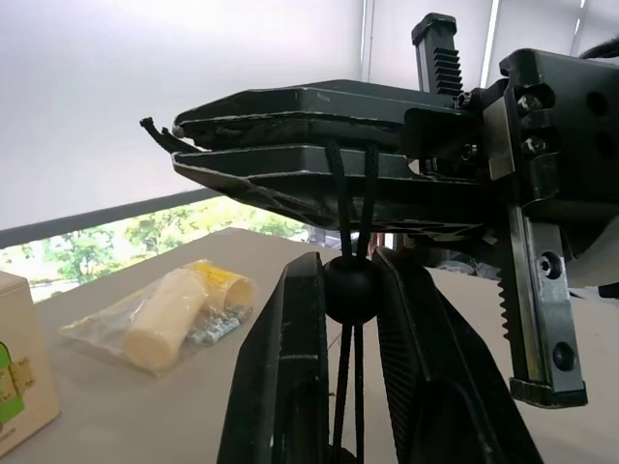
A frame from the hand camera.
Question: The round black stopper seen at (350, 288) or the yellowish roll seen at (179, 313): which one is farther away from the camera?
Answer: Looks like the yellowish roll.

